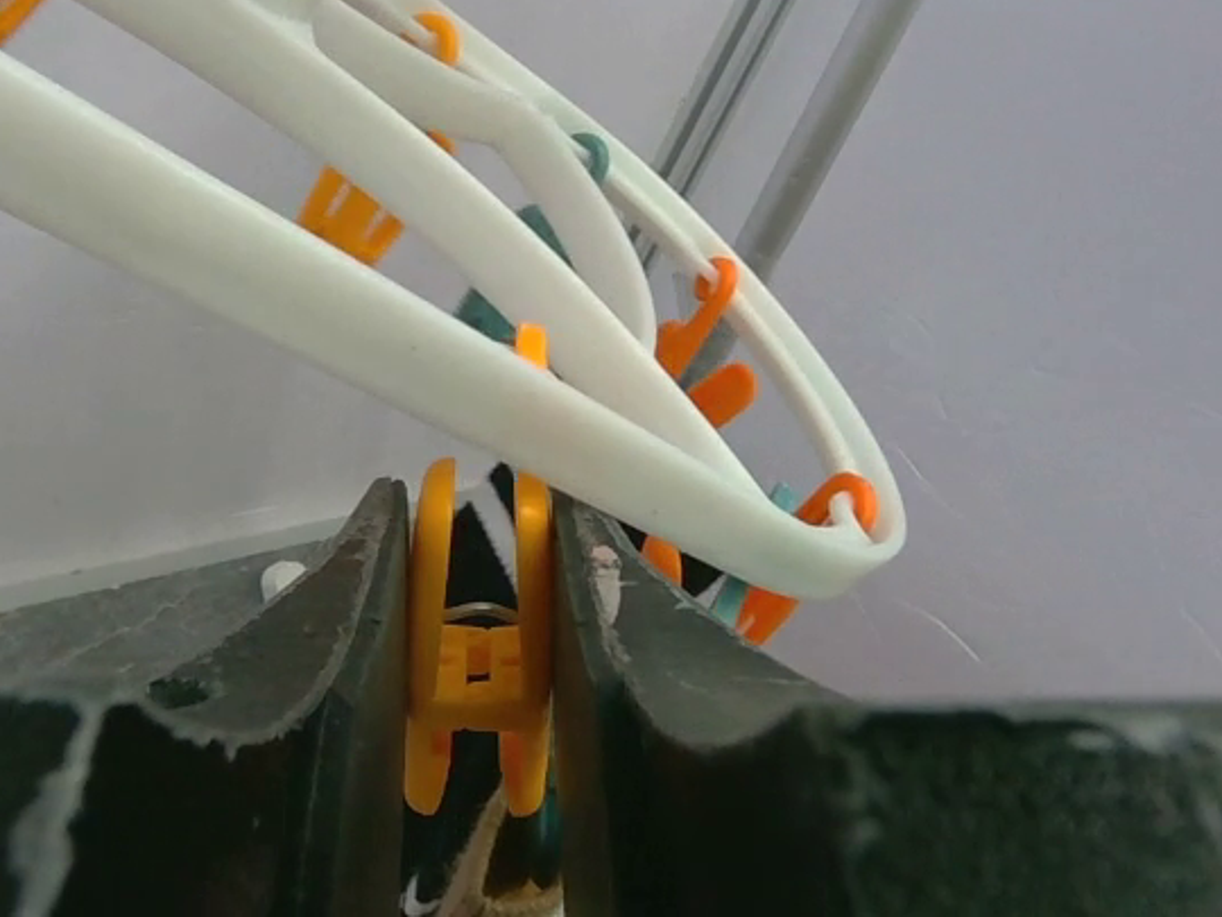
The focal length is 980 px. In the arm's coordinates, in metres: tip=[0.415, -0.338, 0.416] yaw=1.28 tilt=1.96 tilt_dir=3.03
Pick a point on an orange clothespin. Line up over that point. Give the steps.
Orange clothespin: pixel (498, 703)
Where the gripper would land: (484, 499)
Gap right in the image ≈ 0.005 m
Gap up in the image ≈ -0.036 m
Image right, in the arm's axes = (cos(yaw), sin(yaw)) = (cos(1.28), sin(1.28)) = (0.287, 0.958)
Image up, in the arm's axes = (-sin(yaw), cos(yaw)) = (-0.958, 0.287)
Move = gap right × image right + gap up × image up = 0.005 × (0.287, 0.958) + (-0.036) × (-0.958, 0.287) = (0.036, -0.006) m
New position = tip + move = (0.415, -0.338) + (0.036, -0.006) = (0.451, -0.344) m
Distance to move = √(0.036² + (-0.006)²) = 0.036 m
Already lined up (within 0.02 m)? 0.036 ≥ 0.02, so no
